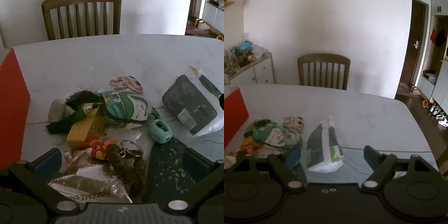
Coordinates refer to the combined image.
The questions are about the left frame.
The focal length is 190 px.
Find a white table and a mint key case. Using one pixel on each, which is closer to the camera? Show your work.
White table: pixel (124, 52), depth: about 44.7 cm
Mint key case: pixel (160, 130), depth: about 26.0 cm
Compare the depths: 26.0 < 44.7
Closer to the camera: mint key case
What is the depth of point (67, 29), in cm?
103.6
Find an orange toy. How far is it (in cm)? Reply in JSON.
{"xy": [99, 147], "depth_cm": 19.5}
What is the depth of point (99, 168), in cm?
17.9
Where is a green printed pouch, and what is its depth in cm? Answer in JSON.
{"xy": [127, 107], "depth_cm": 22.2}
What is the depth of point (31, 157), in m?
0.24
